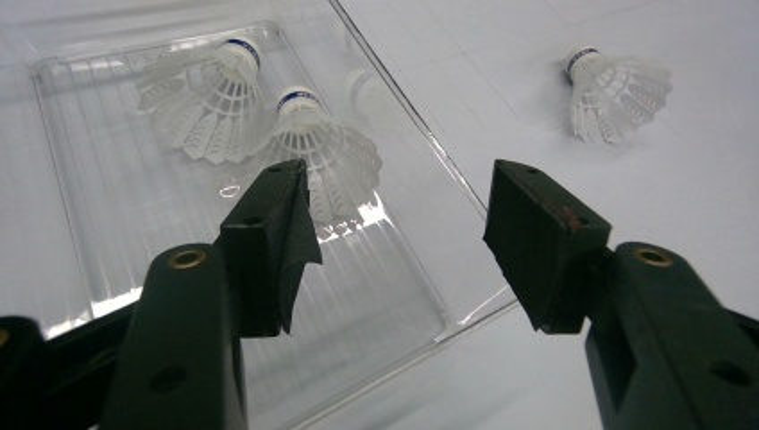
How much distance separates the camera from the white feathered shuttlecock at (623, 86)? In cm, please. I'd say 27.7 centimeters.
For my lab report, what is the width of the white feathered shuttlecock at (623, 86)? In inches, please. I'd say 2.3 inches.
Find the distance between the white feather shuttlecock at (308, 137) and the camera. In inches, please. Maybe 8.7 inches.
